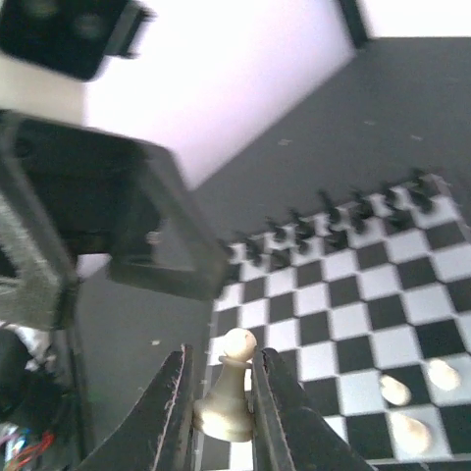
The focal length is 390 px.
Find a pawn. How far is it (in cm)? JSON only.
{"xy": [222, 416], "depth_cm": 8.5}
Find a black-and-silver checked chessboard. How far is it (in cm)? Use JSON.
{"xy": [355, 314], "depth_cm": 33.3}
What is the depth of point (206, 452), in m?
0.32
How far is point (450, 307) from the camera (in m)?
0.29
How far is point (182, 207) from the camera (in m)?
0.15
